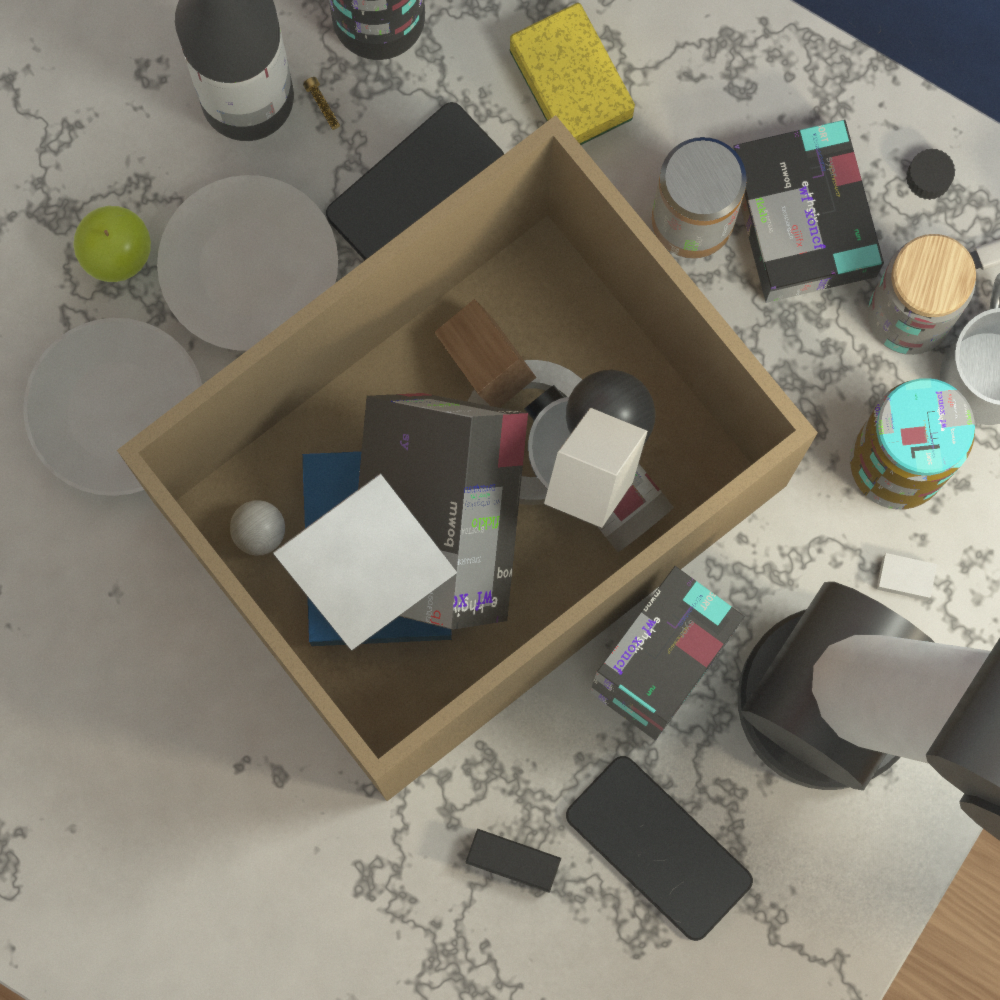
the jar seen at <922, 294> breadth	0.07 m
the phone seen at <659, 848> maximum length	0.14 m
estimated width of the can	0.06 m
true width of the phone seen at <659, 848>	0.07 m
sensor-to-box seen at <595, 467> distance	2.03 m
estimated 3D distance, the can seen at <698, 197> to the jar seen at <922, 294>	0.18 m
